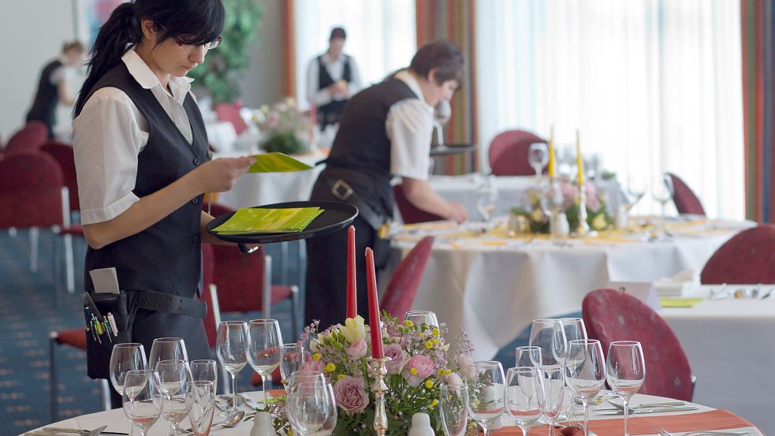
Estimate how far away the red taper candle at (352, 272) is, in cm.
401.0
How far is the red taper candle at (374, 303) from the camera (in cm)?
389.1
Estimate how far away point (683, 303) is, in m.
5.722
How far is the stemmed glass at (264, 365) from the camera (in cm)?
439.2
